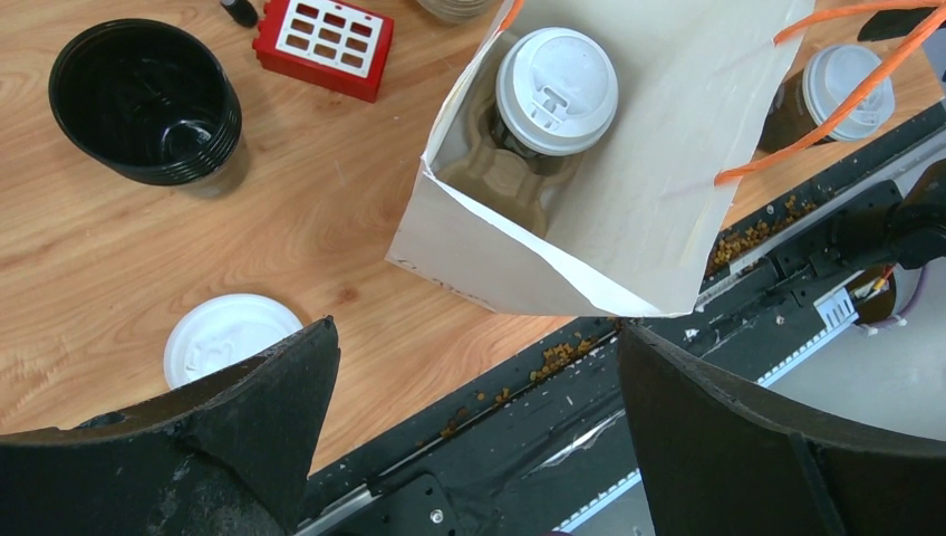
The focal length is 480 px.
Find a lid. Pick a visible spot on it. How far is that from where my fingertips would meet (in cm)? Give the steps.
Where the fingertips would meet: at (477, 329), depth ≈ 14.9 cm
Lid: at (557, 80), depth ≈ 33.5 cm
Ahead = object depth − fingertip depth = 33.5 − 14.9 = 18.6 cm
Right of the fingertips ≈ 5.4 cm
Down from the fingertips ≈ -15.1 cm
Straight-line distance = √(ahead² + right² + down²) = √(18.6² + 5.4² + (-15.1)²) = 24.6 cm
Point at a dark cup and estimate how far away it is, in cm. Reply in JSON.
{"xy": [143, 97], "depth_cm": 31.9}
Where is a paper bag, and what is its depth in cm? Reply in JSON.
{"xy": [616, 262], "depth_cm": 26.1}
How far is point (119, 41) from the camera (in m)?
0.276
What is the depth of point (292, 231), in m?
0.398
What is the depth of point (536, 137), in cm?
33.7
